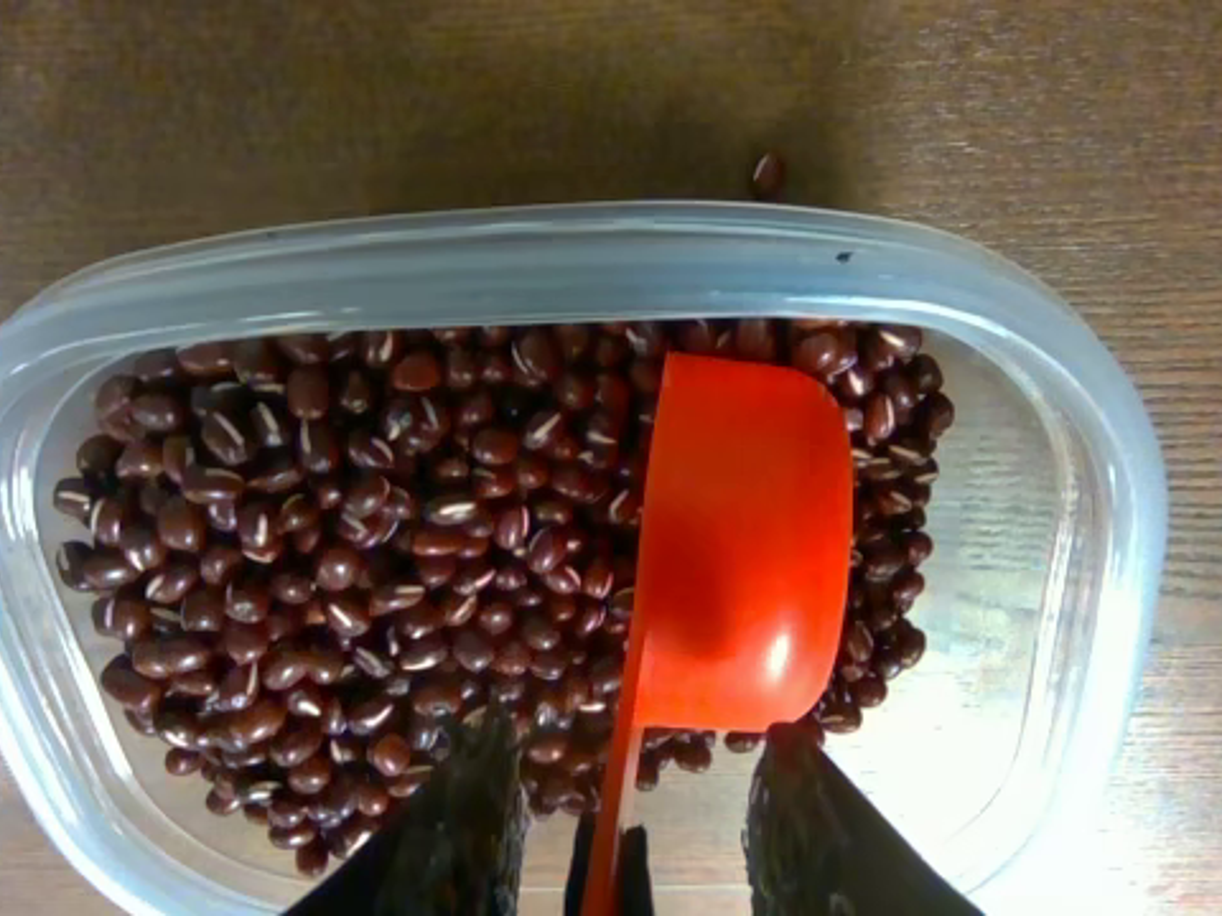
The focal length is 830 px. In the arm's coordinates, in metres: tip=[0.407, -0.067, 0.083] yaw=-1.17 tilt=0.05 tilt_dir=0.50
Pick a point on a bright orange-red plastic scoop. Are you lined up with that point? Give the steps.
Bright orange-red plastic scoop: pixel (747, 487)
Going straight down, the gripper lands at: (647, 659)
Offset right in the image ~ 0.013 m
Offset up in the image ~ 0.021 m
Image right, in the arm's axes = (cos(yaw), sin(yaw)) = (cos(-1.17), sin(-1.17)) = (0.390, -0.921)
Image up, in the arm's axes = (-sin(yaw), cos(yaw)) = (0.921, 0.390)
Move = offset right * image right + offset up * image up = 0.013 * (0.390, -0.921) + 0.021 * (0.921, 0.390) = (0.024, -0.004) m
New position = tip + move = (0.407, -0.067) + (0.024, -0.004) = (0.431, -0.071) m
Length of the move = sqrt(0.024**2 + (-0.004)**2) = 0.024 m
Lined up (within 0.02 m)? 0.024 >= 0.02, so no
